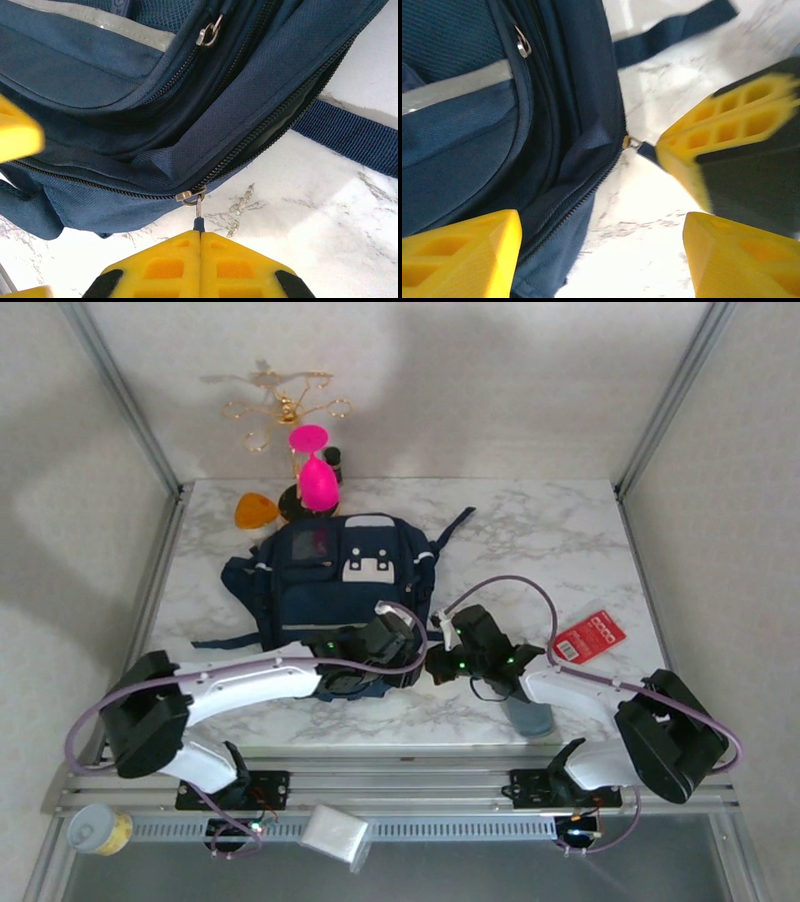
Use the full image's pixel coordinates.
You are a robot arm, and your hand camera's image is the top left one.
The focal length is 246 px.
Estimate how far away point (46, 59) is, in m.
0.145
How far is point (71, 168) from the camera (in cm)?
11.7
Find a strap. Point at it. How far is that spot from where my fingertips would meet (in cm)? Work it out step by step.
Where the fingertips would meet: pixel (200, 245), depth ≈ 9.3 cm
Strap: pixel (354, 137), depth ≈ 12.9 cm
Forward = object depth − fingertip depth = 12.9 − 9.3 = 3.6 cm
Right of the fingertips ≈ 8.2 cm
Down from the fingertips ≈ -4.3 cm
Total distance = √(forward² + right² + down²) = √(3.6² + 8.2² + (-4.3)²) = 9.9 cm
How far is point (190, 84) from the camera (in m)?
0.122
